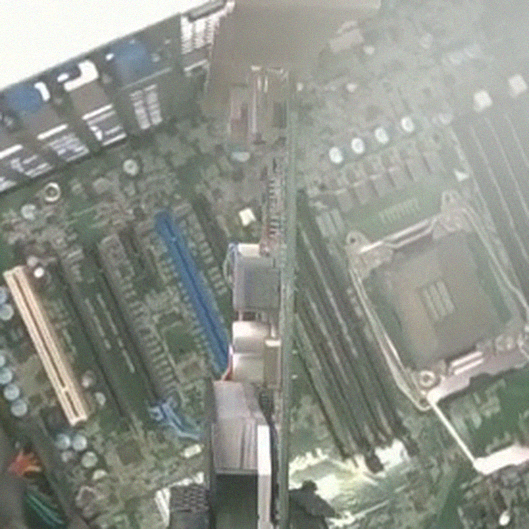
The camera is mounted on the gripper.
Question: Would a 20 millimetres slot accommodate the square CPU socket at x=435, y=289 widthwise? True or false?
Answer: false

